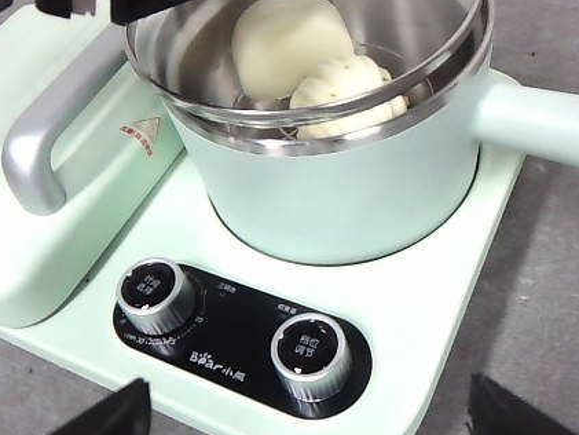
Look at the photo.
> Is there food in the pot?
Yes, there is
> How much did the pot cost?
I can't tell the pot's price from the photo.
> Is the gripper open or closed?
It's open
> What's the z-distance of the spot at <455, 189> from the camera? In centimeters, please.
30.4 centimetres.
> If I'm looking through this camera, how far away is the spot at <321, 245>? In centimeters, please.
29.7 centimetres.
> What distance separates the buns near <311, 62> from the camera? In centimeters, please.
32.1 centimetres.
